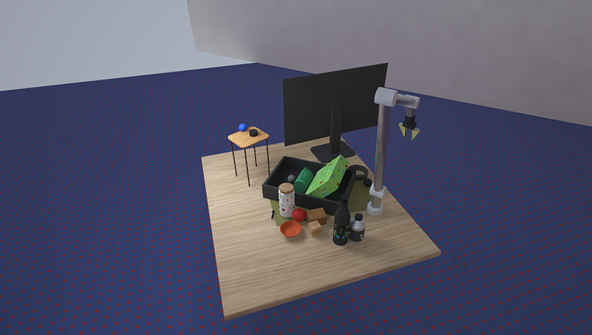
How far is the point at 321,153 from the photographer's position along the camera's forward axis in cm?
177.9

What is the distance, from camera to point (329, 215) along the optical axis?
54.92 inches

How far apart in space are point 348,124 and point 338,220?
2.344 ft

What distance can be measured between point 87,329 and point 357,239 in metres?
1.627

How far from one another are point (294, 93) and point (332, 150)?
0.418m

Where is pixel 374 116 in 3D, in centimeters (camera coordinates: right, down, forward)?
(44.1, -28.4, 178.4)

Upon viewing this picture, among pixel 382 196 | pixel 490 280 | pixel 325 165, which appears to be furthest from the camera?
pixel 490 280

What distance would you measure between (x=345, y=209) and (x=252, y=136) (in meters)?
0.589

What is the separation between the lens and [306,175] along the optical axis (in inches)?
59.96

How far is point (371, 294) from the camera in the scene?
1925 millimetres

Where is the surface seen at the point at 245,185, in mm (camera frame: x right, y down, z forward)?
(-251, 92, 1572)

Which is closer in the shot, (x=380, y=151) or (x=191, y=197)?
(x=380, y=151)

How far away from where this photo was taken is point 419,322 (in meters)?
1.782

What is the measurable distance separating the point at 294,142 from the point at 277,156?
165 millimetres

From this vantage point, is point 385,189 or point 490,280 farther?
point 490,280

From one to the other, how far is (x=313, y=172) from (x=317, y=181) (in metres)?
0.183

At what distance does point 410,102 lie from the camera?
4.222ft

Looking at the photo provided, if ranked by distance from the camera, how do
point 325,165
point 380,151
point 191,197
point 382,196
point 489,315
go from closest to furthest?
point 380,151 → point 382,196 → point 325,165 → point 489,315 → point 191,197

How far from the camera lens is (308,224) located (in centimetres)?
129.9

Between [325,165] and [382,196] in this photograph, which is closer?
[382,196]

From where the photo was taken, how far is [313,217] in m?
1.323

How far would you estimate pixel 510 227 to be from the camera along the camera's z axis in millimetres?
2358

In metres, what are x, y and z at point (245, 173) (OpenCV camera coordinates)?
(-0.264, 0.031, 1.656)
